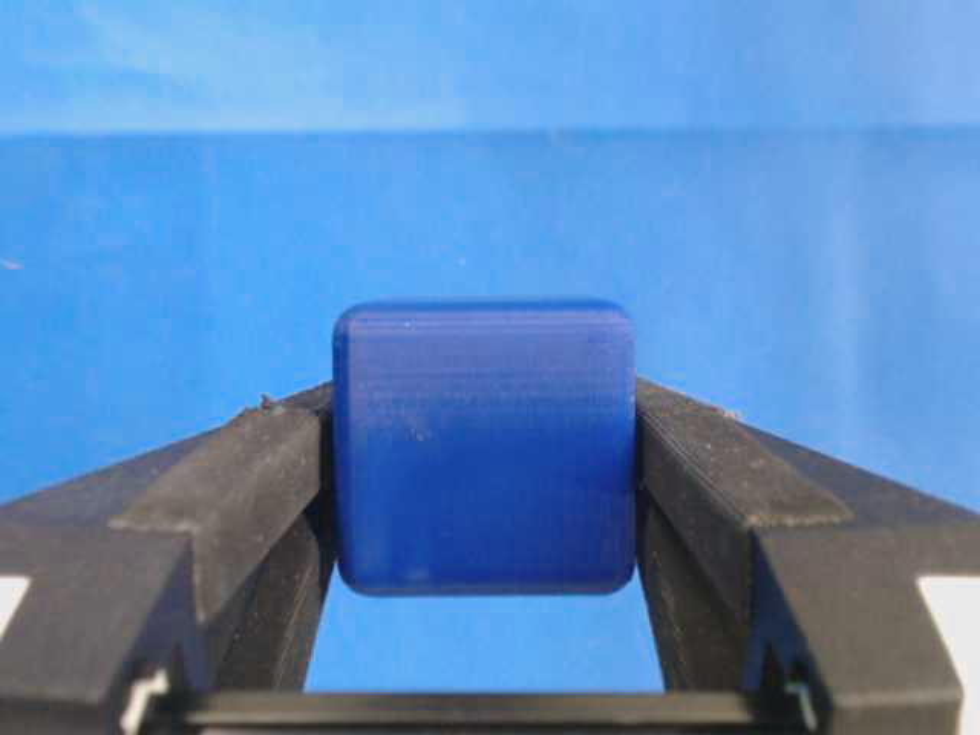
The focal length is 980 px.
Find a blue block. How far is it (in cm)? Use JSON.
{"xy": [486, 444], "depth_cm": 13.2}
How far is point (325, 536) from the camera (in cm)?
14.4
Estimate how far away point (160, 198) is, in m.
0.294
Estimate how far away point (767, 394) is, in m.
0.300
